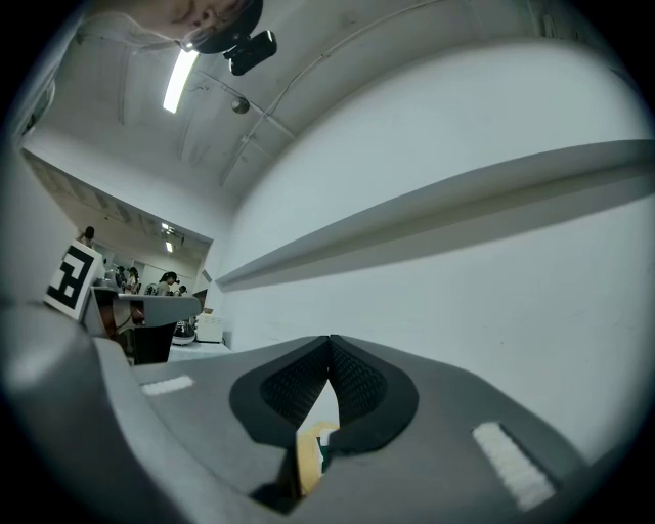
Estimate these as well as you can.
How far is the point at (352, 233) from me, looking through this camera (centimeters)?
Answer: 65.9 centimeters
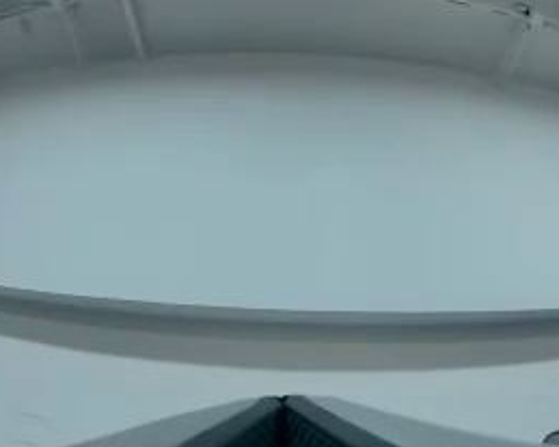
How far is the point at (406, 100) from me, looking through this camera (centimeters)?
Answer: 157.3 centimeters
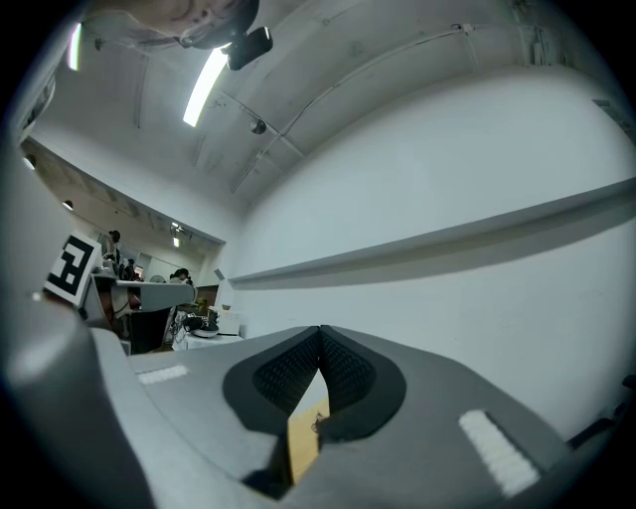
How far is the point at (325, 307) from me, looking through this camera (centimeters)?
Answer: 97.4 centimeters
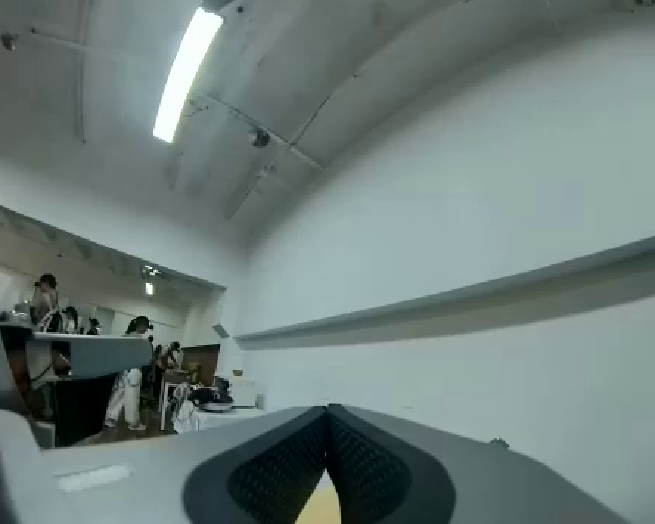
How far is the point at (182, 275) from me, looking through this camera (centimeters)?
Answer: 253.0 centimeters
